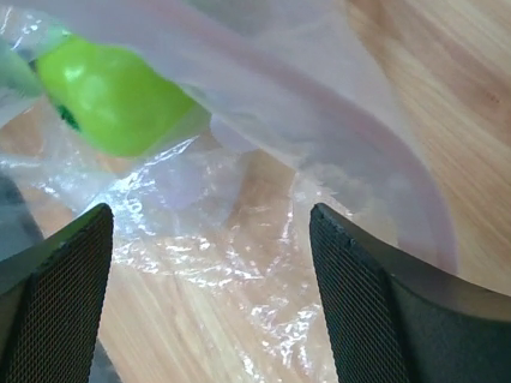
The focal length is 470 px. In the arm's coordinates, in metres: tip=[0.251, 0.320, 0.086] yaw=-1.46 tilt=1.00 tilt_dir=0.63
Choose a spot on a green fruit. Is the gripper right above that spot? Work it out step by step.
Green fruit: pixel (109, 95)
Spot straight below the gripper: (313, 196)
Gap right in the picture ≈ -0.059 m
Gap up in the picture ≈ 0.043 m
Picture right, in the arm's axes = (cos(yaw), sin(yaw)) = (cos(-1.46), sin(-1.46)) = (0.111, -0.994)
Picture up, in the arm's axes = (-sin(yaw), cos(yaw)) = (0.994, 0.111)
Move = gap right × picture right + gap up × picture up = -0.059 × (0.111, -0.994) + 0.043 × (0.994, 0.111) = (0.036, 0.063) m
Goal = tip + move = (0.251, 0.320) + (0.036, 0.063) = (0.287, 0.383) m
Length of the move = √(0.036² + 0.063²) = 0.073 m
Lined up (within 0.02 m)? 0.073 ≥ 0.02, so no
